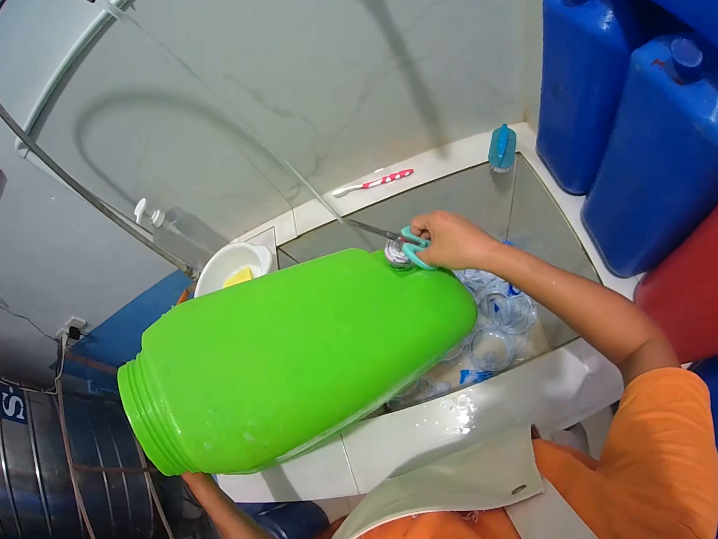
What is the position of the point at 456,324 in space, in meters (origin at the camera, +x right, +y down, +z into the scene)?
(0.118, 0.067, 0.369)

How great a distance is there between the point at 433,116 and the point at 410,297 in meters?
0.453

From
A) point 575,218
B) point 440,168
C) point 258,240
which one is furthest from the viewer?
point 258,240

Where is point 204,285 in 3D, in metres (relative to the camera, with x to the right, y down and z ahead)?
(-0.355, 0.034, 0.659)

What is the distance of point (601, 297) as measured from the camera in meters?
0.249

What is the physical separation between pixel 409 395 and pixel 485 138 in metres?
0.715

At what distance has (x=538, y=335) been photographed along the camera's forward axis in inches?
31.73

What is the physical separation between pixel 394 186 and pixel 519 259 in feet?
1.345

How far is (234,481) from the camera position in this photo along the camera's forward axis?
52.9cm

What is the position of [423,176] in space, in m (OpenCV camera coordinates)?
(0.135, -0.199, 0.646)

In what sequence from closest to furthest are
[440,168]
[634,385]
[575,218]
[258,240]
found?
[634,385] < [575,218] < [440,168] < [258,240]

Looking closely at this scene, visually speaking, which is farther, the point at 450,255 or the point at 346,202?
the point at 346,202

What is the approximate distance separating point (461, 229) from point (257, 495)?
62.9 cm

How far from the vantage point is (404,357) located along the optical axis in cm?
31.8

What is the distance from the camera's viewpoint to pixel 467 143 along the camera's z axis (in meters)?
0.660

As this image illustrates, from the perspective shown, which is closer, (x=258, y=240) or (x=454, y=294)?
(x=454, y=294)

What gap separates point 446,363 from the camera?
866mm

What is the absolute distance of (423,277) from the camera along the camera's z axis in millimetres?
368

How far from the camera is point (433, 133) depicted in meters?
0.646

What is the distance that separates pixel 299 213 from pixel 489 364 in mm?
651

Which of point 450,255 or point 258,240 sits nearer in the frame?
point 450,255

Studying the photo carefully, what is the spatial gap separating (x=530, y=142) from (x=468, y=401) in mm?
560

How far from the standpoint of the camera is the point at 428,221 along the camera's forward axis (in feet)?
1.206
